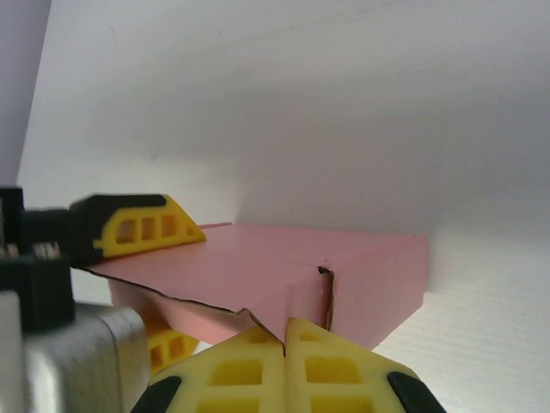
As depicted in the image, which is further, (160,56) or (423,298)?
(160,56)

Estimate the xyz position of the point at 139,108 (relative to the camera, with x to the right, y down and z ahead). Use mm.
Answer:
(-158, -112, 383)

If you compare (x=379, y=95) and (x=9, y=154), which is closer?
(x=379, y=95)

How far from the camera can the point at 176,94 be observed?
347mm

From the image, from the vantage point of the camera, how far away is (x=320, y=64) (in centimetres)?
25.3

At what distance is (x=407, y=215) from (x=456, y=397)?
0.101m

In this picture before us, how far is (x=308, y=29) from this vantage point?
26.4cm

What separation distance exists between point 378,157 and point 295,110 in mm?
79

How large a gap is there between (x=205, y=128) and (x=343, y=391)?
0.944 ft

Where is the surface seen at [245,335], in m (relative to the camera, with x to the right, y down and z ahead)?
(-0.008, 0.032, 0.081)

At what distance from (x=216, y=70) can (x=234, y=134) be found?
0.073 meters

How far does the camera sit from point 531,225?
0.168 metres

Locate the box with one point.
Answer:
(343, 268)

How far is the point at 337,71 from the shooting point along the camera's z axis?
0.243m

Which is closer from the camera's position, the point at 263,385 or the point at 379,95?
the point at 263,385

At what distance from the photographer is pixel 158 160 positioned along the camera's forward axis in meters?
0.349

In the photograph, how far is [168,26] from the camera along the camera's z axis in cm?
37.4

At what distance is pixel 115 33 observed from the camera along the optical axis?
1.451 feet
